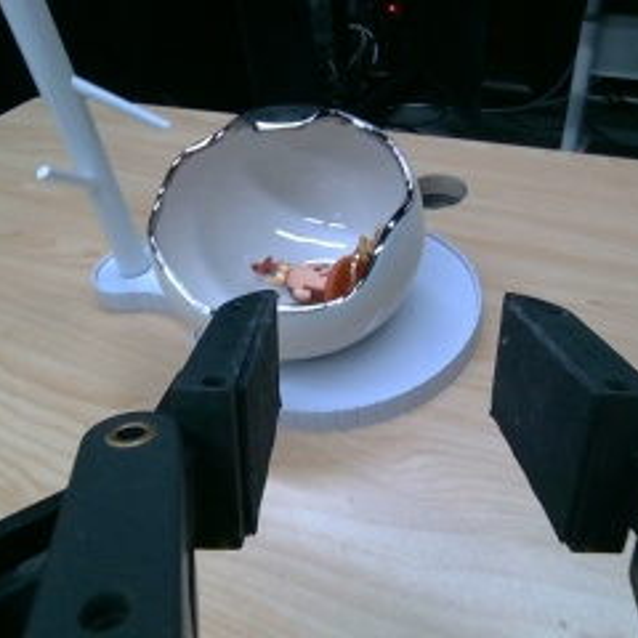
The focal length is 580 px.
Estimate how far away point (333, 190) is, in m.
0.332
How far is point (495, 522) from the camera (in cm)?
24.2
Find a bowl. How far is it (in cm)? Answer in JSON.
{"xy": [285, 211], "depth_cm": 34.6}
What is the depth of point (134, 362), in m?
0.341
